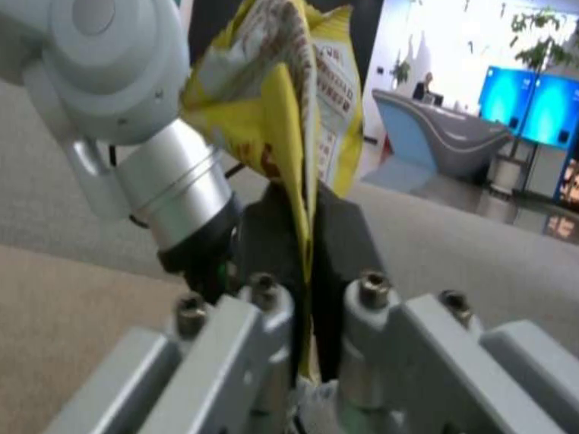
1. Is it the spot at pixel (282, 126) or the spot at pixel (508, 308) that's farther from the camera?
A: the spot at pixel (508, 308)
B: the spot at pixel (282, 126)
A: the spot at pixel (508, 308)
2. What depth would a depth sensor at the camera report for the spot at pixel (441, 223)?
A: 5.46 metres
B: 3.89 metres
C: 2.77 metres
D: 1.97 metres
C: 2.77 metres
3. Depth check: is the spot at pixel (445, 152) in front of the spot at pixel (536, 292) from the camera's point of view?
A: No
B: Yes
A: No
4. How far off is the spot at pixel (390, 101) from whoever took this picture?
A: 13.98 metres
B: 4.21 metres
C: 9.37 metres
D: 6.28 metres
D: 6.28 metres
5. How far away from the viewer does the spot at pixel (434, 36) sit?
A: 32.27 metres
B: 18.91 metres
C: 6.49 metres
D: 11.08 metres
C: 6.49 metres
